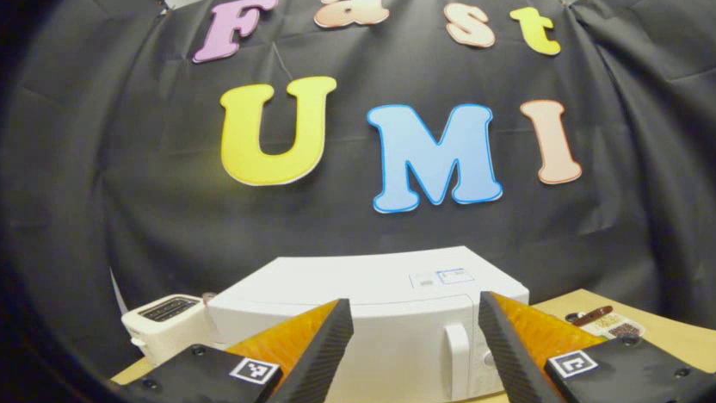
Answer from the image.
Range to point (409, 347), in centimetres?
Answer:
28.7 cm.
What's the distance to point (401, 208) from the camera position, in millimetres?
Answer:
About 698 mm from the camera.
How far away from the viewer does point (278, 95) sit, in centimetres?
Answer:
Roughly 71.5 cm from the viewpoint.
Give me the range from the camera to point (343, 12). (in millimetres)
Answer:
Around 746 mm.
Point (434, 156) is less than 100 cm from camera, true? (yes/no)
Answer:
Yes.
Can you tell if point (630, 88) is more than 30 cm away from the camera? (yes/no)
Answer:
Yes.
